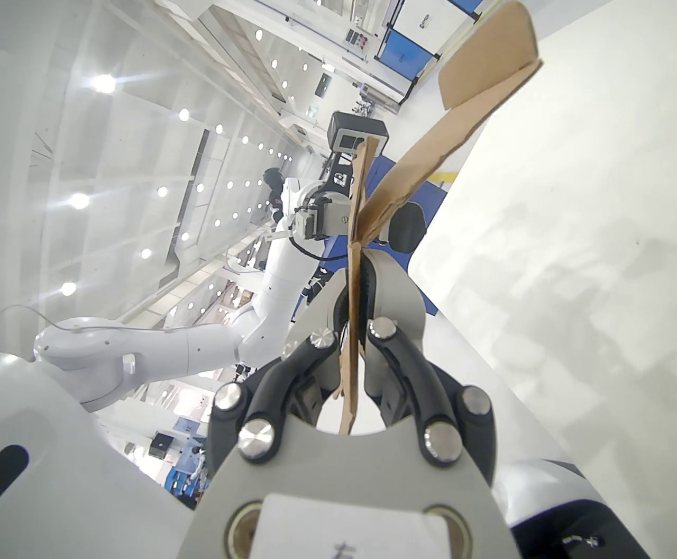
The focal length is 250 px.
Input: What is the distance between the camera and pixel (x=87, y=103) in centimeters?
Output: I'd estimate 267 centimeters.
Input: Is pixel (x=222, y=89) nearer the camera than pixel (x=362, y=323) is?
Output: No.
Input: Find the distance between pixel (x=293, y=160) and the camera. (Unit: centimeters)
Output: 699 centimeters.
